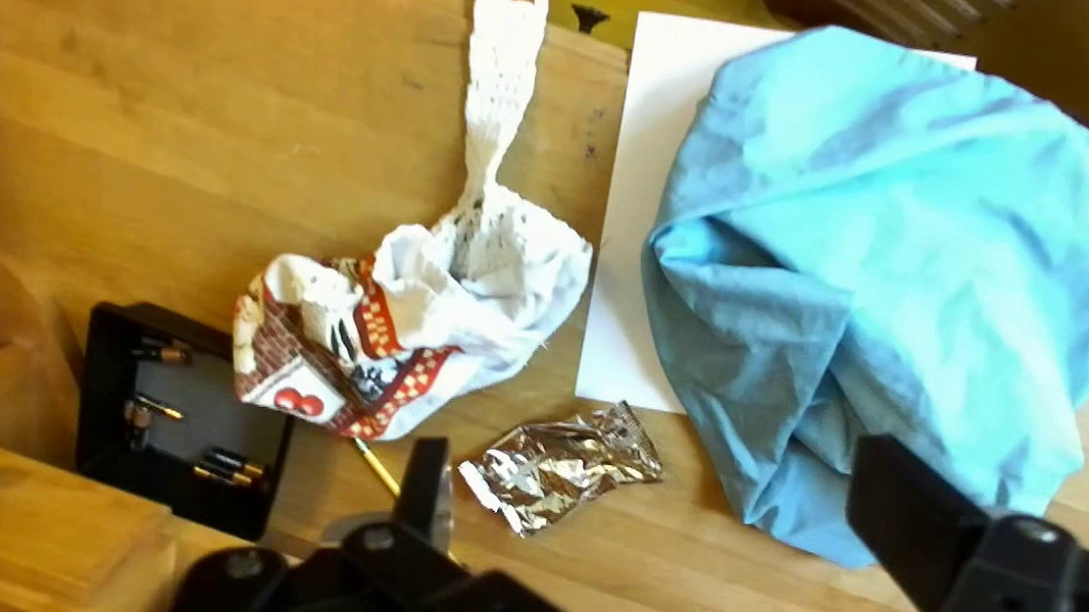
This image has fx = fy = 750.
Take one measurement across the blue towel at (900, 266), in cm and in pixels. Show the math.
Actual size: about 34.9 cm
Edges: (771, 536), (992, 76)
Size in pixels = sqrt((992 - 771)^2 + (536 - 76)^2) = 510 px
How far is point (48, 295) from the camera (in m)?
0.626
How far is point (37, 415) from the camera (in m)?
0.650
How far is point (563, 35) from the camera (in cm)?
48.7
